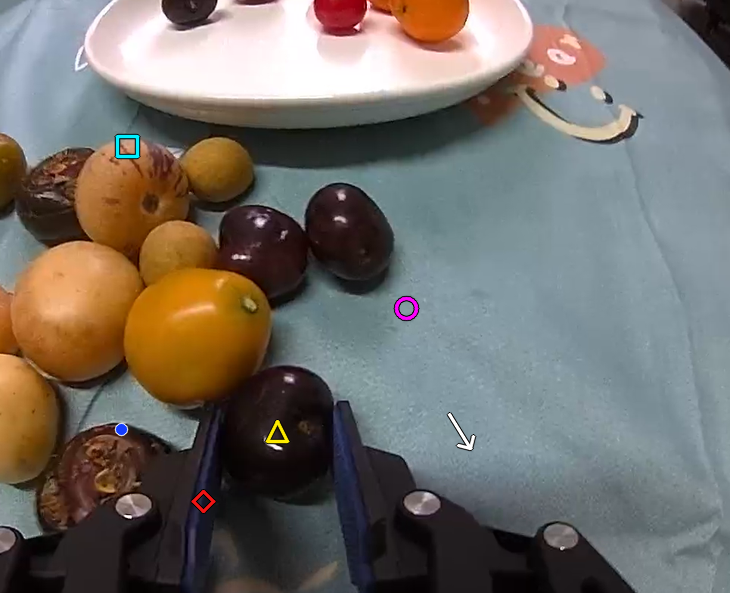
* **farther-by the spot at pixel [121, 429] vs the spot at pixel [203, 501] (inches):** 1
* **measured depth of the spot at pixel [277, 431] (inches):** 4
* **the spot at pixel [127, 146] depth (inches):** 5
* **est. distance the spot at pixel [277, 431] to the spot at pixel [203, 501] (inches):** 1
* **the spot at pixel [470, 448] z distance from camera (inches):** 5
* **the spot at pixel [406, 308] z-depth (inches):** 6
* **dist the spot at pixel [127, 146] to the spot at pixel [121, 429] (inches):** 4
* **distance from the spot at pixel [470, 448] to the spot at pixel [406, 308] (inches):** 2
